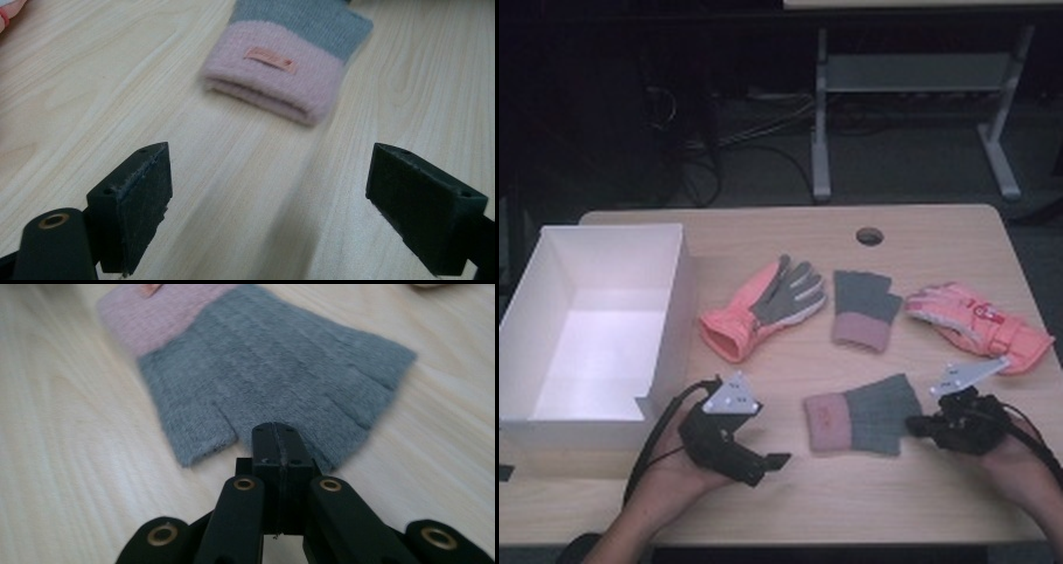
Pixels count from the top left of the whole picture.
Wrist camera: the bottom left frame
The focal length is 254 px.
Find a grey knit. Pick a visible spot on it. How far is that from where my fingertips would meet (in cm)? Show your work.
Where the fingertips would meet: pixel (266, 443), depth ≈ 11.2 cm
Grey knit: pixel (274, 372), depth ≈ 12.1 cm
Ahead = object depth − fingertip depth = 12.1 − 11.2 = 0.9 cm
Right of the fingertips ≈ 0.4 cm
Down from the fingertips ≈ -3.3 cm
Distance = √(ahead² + right² + down²) = √(0.9² + 0.4² + (-3.3)²) = 3.4 cm
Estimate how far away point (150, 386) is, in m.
0.137
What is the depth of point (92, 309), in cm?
16.8
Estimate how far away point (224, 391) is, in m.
0.119
